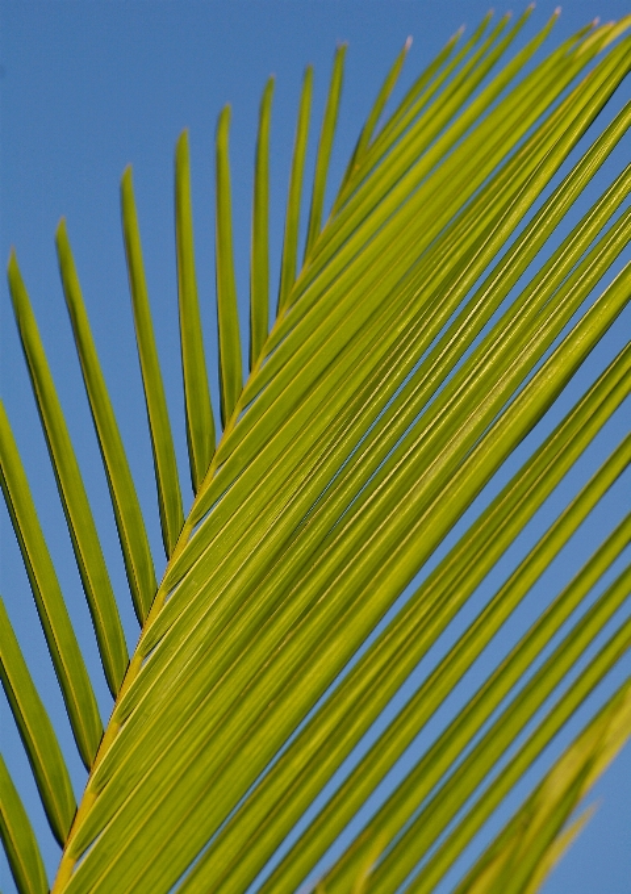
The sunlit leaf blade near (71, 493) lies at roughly 111.6 centimetres from the camera.
